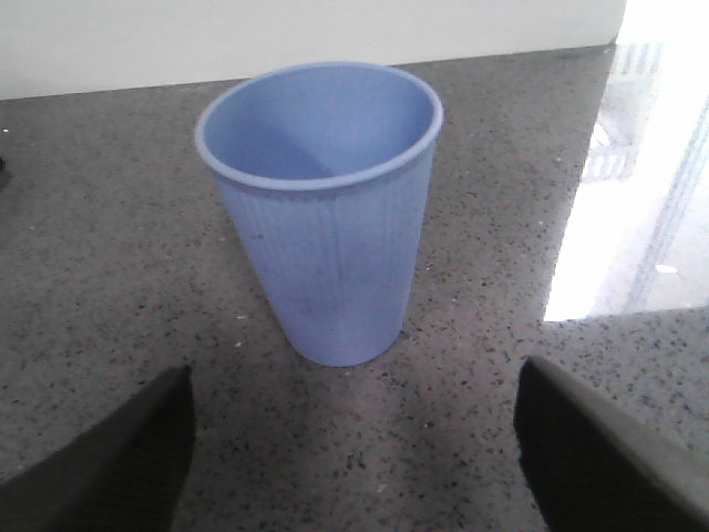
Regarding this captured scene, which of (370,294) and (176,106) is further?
(176,106)

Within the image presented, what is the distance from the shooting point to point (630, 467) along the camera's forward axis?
74 millimetres

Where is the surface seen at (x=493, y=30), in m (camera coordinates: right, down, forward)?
(0.104, -0.174, 0.424)

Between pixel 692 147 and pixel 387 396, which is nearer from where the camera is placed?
pixel 387 396

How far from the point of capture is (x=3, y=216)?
0.331 metres

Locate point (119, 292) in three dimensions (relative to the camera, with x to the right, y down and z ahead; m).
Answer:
(-0.121, 0.019, 0.276)

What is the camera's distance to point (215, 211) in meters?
0.321

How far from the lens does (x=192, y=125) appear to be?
0.392 metres

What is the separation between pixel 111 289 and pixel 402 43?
285mm

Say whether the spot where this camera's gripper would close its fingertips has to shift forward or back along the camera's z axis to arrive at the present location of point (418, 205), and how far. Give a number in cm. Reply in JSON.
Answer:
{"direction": "forward", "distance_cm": 6.5}

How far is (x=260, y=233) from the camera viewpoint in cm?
17.3

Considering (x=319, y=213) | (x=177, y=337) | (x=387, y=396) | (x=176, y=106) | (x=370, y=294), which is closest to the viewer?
(x=319, y=213)

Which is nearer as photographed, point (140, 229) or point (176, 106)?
point (140, 229)

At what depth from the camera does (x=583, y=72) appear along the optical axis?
0.408 meters

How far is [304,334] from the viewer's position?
0.216 m

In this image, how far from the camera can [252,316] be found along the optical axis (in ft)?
0.846

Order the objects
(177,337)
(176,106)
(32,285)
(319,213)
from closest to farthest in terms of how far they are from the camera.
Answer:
(319,213)
(177,337)
(32,285)
(176,106)

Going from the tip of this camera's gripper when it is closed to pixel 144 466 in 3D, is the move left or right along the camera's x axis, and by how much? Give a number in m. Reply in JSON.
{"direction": "left", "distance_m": 0.036}

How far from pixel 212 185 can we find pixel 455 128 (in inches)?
6.49

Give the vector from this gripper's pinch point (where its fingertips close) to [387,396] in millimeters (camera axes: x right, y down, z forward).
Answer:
(11, 26, 104)

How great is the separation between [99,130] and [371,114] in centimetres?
27.8

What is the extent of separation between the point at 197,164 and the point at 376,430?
22.5 cm

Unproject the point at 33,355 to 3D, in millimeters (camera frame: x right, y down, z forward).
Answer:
(-149, 46, 251)

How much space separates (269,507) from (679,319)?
18.8 centimetres

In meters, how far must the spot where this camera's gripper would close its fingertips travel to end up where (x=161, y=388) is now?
0.041

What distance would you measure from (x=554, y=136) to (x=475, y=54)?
4.90 inches

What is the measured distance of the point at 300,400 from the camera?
222 mm
